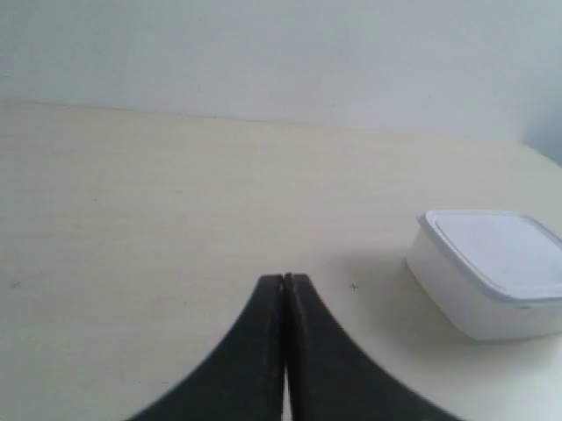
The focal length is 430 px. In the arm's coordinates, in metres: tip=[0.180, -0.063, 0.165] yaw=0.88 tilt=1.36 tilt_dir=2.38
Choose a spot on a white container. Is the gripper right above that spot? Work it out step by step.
White container: at (492, 272)
Spot straight below the gripper: below the picture
Error right in the picture ≈ 0.245 m
Error up in the picture ≈ 0.214 m
Picture right, in the arm's axes = (cos(yaw), sin(yaw)) = (cos(0.88), sin(0.88)) = (0.637, 0.771)
Picture up, in the arm's axes = (-sin(yaw), cos(yaw)) = (-0.771, 0.637)
Move = error right × picture right + error up × picture up = 0.245 × (0.637, 0.771) + 0.214 × (-0.771, 0.637) = (-0.009, 0.325) m
Target = tip + move = (0.180, -0.063) + (-0.009, 0.325) = (0.171, 0.262) m
Distance to move = √((-0.009)² + 0.325²) = 0.325 m
Lined up (within 0.02 m)? 0.325 ≥ 0.02, so no
